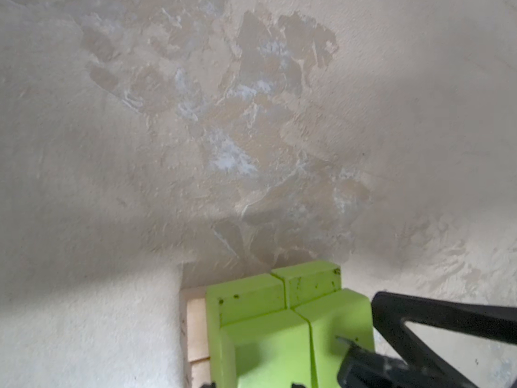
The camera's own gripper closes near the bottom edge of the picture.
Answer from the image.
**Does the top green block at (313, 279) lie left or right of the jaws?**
right

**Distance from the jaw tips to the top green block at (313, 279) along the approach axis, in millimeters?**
44 mm

